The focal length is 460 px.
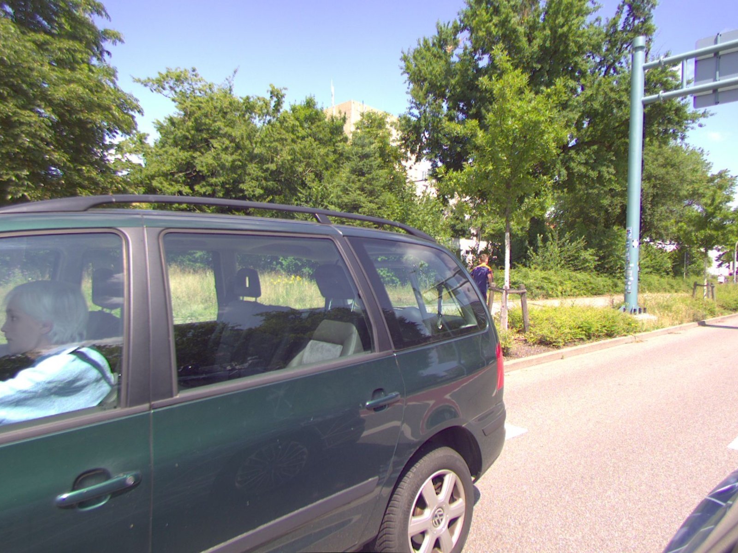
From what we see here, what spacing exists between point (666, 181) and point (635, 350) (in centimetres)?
3443

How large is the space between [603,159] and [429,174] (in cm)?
1837

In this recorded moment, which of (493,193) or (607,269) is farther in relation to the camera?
(607,269)

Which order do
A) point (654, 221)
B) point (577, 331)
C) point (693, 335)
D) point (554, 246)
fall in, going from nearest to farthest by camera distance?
point (577, 331), point (693, 335), point (554, 246), point (654, 221)

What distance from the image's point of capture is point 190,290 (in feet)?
5.31

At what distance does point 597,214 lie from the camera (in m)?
38.1

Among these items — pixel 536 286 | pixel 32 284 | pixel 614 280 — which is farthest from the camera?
pixel 614 280

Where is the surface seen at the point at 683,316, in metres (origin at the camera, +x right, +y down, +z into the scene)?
(9.00, 1.12, 13.52)

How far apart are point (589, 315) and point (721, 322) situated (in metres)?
7.76

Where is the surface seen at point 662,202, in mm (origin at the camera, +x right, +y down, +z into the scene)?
(21102, -5144, 33818)

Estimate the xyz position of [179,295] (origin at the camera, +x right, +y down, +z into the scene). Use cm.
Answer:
(-69, 7, 163)

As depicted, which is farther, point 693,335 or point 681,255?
point 681,255

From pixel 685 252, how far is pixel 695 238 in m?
23.4

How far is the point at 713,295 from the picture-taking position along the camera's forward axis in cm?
1769

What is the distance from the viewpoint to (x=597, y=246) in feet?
84.3

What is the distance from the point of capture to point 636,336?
10.8 meters

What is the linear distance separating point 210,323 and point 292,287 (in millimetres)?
1571

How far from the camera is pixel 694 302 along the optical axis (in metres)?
15.5

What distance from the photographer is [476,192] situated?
9122 mm

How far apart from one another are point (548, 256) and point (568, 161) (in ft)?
16.9

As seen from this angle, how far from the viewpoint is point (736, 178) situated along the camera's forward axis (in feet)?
118

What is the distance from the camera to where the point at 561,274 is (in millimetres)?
23222
